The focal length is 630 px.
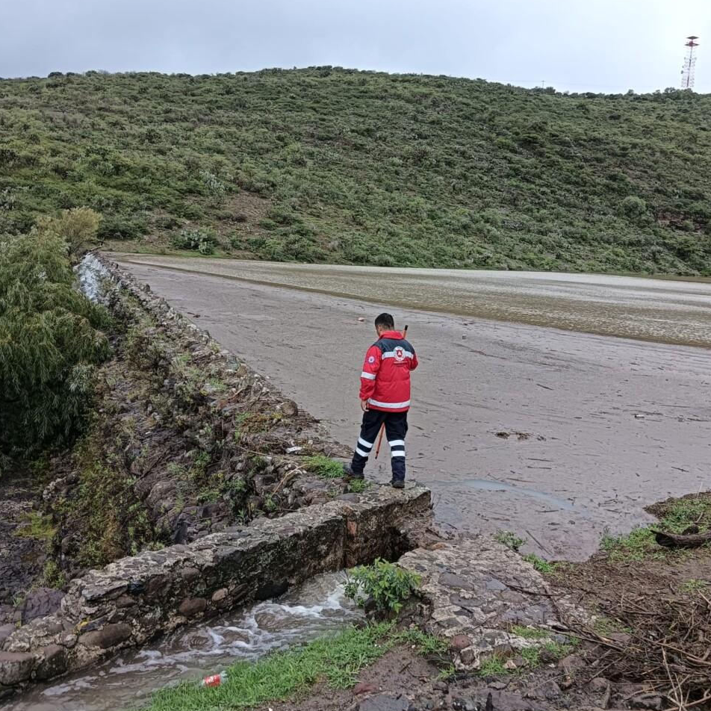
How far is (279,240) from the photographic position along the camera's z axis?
45.1 metres

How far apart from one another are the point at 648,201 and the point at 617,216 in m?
5.43

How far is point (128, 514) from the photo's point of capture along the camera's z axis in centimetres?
865

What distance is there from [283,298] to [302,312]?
3.28m

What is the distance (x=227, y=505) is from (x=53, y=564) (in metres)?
2.64

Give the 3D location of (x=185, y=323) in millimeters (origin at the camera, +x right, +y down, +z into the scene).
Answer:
(-4059, -778, 14948)

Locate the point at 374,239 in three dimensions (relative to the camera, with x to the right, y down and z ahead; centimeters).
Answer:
(149, -910, 4897)

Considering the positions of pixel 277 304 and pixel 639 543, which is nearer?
pixel 639 543

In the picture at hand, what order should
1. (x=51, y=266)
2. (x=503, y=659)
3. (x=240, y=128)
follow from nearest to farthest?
(x=503, y=659), (x=51, y=266), (x=240, y=128)

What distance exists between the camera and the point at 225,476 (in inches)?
315

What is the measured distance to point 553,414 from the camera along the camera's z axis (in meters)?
11.0

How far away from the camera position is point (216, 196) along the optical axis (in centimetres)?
5004

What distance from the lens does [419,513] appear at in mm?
6672

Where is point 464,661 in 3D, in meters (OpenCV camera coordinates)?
(0.70, 1.98, 4.09)

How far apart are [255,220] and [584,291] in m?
25.9

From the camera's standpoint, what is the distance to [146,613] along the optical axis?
4.79 m

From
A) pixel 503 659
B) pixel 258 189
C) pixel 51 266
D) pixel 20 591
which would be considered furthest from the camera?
pixel 258 189

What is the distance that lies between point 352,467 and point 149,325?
10350 mm

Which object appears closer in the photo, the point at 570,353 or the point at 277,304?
the point at 570,353

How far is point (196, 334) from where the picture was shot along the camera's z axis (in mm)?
13702

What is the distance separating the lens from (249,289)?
26.3 meters

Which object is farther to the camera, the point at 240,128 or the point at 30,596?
the point at 240,128

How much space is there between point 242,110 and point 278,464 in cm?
7415
